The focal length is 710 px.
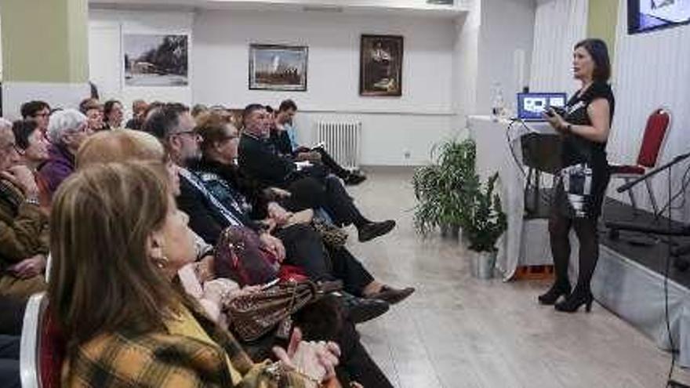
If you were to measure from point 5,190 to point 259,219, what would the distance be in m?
1.44

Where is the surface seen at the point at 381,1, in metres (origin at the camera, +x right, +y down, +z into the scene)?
(0.50, -2.62, 9.67)

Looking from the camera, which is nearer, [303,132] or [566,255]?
[566,255]

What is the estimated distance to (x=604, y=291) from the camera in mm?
4145

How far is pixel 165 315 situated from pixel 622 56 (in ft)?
20.2

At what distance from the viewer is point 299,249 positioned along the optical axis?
312cm

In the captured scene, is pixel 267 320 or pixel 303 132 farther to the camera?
pixel 303 132

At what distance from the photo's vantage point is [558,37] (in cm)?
818

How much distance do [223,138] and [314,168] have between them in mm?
2361

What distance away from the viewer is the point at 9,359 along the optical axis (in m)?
1.97

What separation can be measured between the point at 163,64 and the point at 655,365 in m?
8.50

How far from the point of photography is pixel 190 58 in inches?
405

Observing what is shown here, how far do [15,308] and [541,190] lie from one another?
12.2ft

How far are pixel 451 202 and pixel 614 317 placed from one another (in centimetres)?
154

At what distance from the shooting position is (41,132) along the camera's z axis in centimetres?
400

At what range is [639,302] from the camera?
375 centimetres

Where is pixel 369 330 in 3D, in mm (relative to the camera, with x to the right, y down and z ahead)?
(127, 701, 3646)

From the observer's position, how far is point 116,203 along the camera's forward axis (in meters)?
1.19

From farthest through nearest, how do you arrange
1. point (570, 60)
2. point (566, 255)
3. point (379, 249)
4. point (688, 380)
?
point (570, 60) → point (379, 249) → point (566, 255) → point (688, 380)

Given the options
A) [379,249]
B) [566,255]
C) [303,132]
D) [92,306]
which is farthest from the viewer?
[303,132]

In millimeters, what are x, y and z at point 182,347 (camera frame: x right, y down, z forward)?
(-275, 260, 1202)

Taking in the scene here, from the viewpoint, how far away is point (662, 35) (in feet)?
19.2
